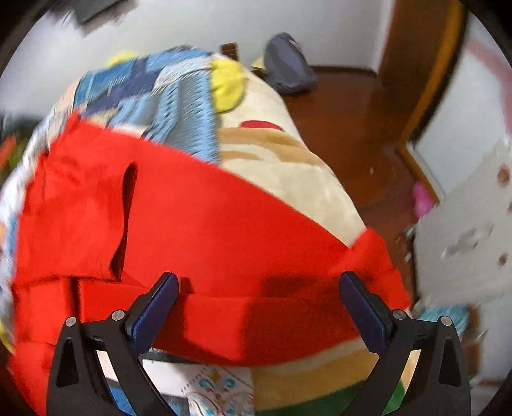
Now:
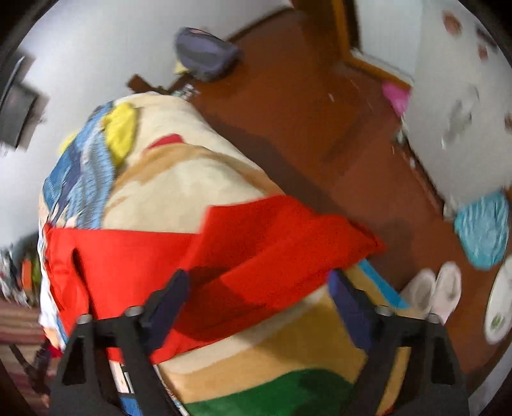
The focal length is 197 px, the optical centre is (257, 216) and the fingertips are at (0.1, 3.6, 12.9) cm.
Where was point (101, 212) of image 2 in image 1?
[212, 150]
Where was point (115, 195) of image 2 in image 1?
[235, 145]
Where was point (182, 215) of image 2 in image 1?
[326, 217]
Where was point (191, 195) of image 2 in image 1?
[332, 204]
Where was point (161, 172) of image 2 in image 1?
[301, 162]
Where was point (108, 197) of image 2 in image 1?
[217, 139]
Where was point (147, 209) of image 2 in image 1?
[292, 189]
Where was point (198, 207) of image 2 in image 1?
[339, 219]
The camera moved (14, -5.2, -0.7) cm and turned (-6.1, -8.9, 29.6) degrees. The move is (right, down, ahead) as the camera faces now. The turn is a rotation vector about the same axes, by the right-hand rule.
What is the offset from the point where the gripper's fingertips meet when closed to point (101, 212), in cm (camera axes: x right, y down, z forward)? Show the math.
In image 1: (212, 150)
Lens distortion: too large to triangulate
Depth by eye ≈ 18.1 cm
Right of the camera ≈ -18.8 cm
Down from the camera ≈ -0.4 cm
From the fingertips = (right, down, depth) - fingertips = (-18.8, -0.4, 18.1) - (0.1, 3.6, 12.9) = (-18.9, -4.0, 5.2) cm
Between the fingers? no
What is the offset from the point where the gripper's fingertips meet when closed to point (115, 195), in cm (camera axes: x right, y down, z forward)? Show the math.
In image 1: (235, 145)
Lens distortion: too large to triangulate
Depth by eye ≈ 19.2 cm
Right of the camera ≈ -17.3 cm
Down from the camera ≈ -2.5 cm
From the fingertips = (right, down, depth) - fingertips = (-17.3, -2.5, 19.2) - (0.1, 3.6, 12.9) = (-17.4, -6.1, 6.3) cm
Between the fingers? no
